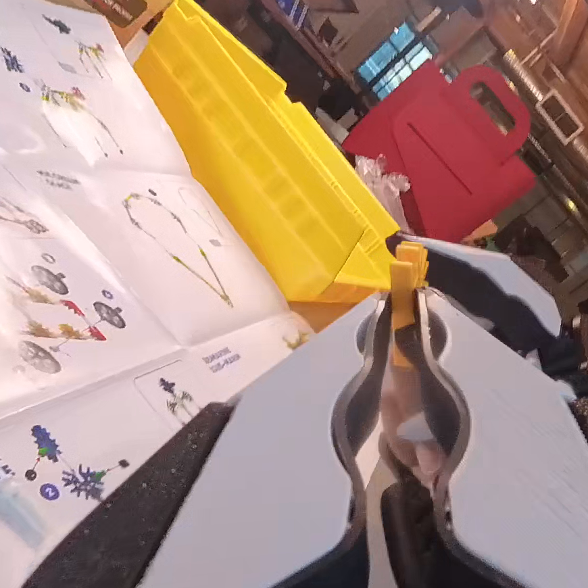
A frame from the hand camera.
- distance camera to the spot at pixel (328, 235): 0.483 metres.
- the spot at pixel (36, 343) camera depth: 0.261 metres.
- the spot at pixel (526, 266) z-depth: 0.208 metres.
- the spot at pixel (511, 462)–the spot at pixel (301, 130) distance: 0.684 metres.
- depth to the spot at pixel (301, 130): 0.723 metres.
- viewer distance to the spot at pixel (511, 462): 0.076 metres.
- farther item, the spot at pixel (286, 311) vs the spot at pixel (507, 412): The spot at pixel (286, 311).
